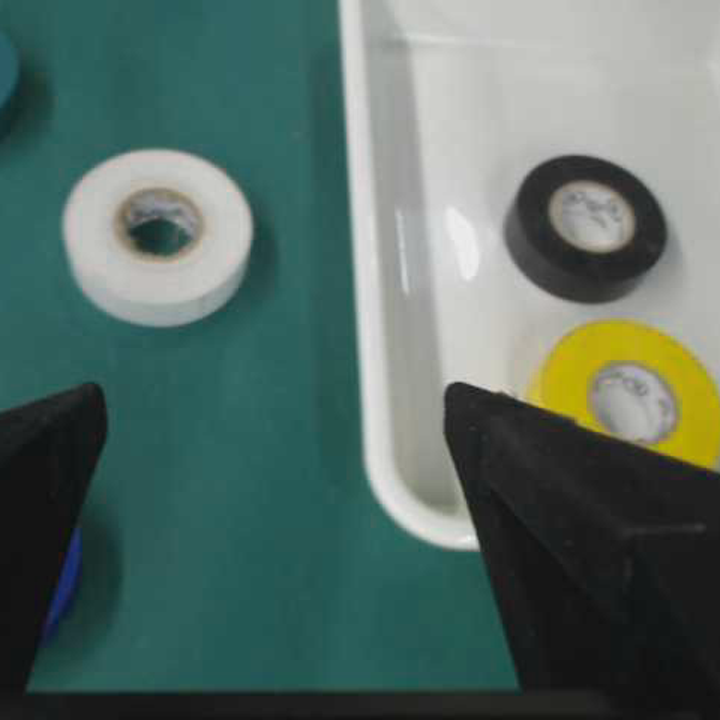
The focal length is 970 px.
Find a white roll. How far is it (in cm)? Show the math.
Pixel: (143, 285)
Opposite edges: (65, 238), (251, 238)
Size in pixels = 251 - 65 = 186 px
Real size ≈ 7.4 cm
Depth = focal length · real size / size in pixels = 970 · 7.4 / 186 = 38.6 cm
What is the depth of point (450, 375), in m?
0.40
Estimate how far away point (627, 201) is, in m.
0.42
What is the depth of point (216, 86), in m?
0.45
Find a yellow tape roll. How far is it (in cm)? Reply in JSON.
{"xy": [617, 375], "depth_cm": 39.0}
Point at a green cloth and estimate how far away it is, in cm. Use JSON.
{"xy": [246, 563], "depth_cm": 35.1}
